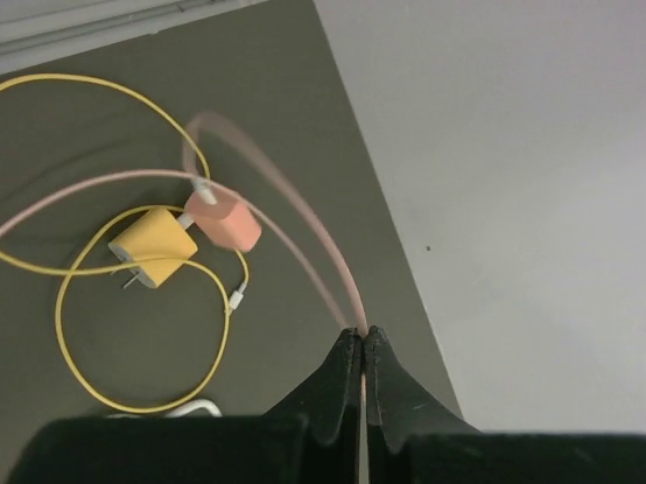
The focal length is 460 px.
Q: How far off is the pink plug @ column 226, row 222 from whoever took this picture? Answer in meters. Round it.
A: 0.34 meters.
